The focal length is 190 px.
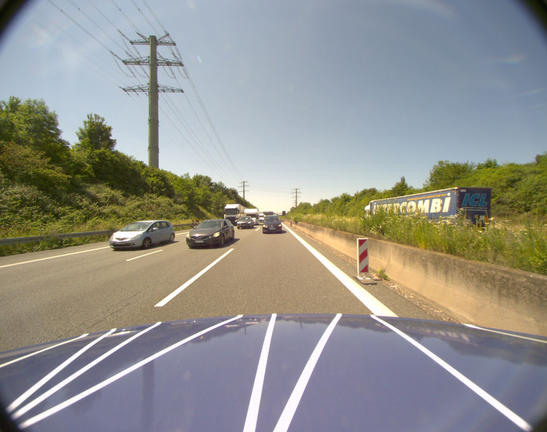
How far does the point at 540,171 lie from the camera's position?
65.3ft

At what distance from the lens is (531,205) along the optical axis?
18.6 m

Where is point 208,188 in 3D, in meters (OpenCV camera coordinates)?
(-19.58, -8.68, 57.28)

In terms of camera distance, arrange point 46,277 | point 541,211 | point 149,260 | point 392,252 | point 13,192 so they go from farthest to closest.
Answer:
point 541,211 → point 13,192 → point 149,260 → point 46,277 → point 392,252

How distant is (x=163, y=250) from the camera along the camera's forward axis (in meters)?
10.2

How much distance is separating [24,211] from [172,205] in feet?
67.4

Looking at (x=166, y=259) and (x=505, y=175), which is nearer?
(x=166, y=259)

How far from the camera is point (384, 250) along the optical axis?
4.61 m

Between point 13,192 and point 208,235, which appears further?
point 13,192

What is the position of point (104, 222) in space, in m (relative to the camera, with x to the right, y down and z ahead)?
(-16.24, 0.44, 18.39)

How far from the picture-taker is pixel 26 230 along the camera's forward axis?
1207 cm

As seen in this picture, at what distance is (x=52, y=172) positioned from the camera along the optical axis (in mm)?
16437

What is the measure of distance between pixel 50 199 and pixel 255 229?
1834cm

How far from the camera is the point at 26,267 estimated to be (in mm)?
7041

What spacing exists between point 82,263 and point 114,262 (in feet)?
3.97

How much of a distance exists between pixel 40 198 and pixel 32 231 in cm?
459

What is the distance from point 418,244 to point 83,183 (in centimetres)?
3101

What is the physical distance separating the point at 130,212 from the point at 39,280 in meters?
20.4

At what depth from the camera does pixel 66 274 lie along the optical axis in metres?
6.04

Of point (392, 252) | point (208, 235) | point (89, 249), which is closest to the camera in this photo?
point (392, 252)

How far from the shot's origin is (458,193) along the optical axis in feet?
49.8

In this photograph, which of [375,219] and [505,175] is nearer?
[375,219]

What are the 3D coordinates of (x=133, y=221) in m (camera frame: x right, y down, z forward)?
(-15.67, 0.33, 21.31)
